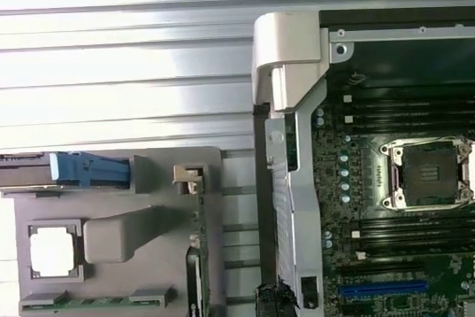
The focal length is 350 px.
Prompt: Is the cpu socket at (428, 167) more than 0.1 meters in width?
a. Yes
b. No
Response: b.

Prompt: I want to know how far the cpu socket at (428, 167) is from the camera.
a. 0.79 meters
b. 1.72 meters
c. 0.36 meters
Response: c.

